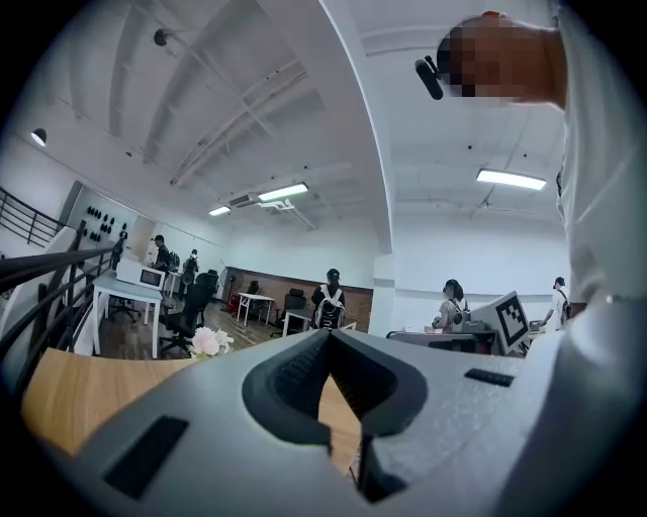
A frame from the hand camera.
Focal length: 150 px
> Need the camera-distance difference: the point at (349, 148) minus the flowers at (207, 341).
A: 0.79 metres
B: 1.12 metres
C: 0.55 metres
C
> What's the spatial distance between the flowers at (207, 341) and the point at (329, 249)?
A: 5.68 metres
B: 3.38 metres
B
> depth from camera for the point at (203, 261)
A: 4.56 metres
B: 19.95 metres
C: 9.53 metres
A
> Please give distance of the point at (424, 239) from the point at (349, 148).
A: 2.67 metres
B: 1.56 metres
A
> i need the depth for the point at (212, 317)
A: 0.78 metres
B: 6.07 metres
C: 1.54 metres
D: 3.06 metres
D
